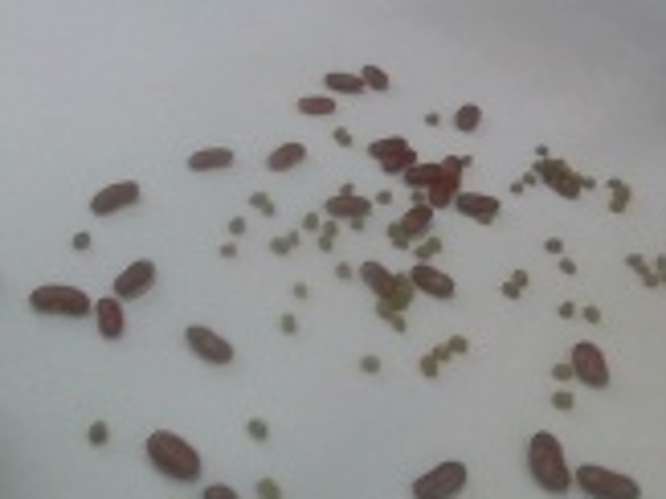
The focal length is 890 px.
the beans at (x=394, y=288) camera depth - 0.274m.
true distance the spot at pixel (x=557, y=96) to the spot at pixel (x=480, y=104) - 0.037m.
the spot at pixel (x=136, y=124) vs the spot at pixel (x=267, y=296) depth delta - 0.063m.
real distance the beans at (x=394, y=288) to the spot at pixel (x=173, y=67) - 0.157m.
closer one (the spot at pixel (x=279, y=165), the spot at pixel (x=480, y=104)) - The spot at pixel (x=279, y=165).
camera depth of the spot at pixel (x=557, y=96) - 0.381m.
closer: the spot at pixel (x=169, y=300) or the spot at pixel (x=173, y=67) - The spot at pixel (x=169, y=300).
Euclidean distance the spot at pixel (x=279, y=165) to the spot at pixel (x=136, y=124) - 0.060m.
